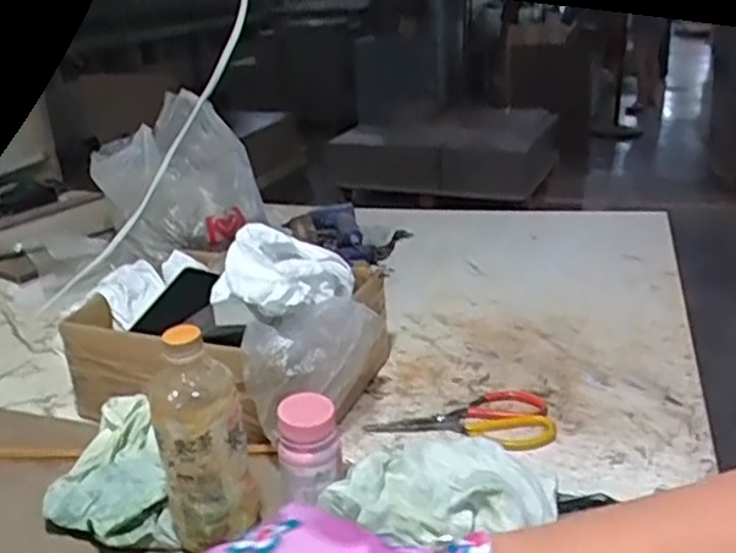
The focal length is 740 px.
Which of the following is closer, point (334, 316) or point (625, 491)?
point (625, 491)

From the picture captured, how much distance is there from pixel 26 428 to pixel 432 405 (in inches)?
18.20

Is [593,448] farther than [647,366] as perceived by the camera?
No

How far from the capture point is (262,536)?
1.174ft

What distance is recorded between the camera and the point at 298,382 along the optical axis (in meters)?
0.713

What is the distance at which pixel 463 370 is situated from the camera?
92.7cm

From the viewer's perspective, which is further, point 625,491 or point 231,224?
point 231,224

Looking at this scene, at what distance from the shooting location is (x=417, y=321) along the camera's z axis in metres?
1.061

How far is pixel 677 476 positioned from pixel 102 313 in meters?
0.657

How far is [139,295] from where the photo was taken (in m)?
0.943

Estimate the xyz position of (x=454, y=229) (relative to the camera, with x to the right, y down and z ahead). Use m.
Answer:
(0.155, -0.085, 1.333)

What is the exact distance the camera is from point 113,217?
130.4 centimetres

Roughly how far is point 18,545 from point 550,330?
66.2 centimetres

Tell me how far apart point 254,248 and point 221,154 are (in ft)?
1.257

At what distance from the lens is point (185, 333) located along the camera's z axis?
584 millimetres

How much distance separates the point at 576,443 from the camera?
774 mm

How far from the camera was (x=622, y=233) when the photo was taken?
47.53 inches

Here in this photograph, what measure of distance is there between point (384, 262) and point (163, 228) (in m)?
0.379

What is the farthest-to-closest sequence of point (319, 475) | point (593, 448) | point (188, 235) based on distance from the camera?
point (188, 235) > point (593, 448) > point (319, 475)

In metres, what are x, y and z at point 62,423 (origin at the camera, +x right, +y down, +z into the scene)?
(-0.349, 0.169, 0.849)

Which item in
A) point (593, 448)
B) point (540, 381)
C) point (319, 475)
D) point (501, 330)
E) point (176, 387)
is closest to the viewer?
point (176, 387)

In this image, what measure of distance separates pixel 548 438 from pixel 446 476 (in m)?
0.212

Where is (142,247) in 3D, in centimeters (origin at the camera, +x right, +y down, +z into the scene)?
(-34.6, -4.4, 113.6)
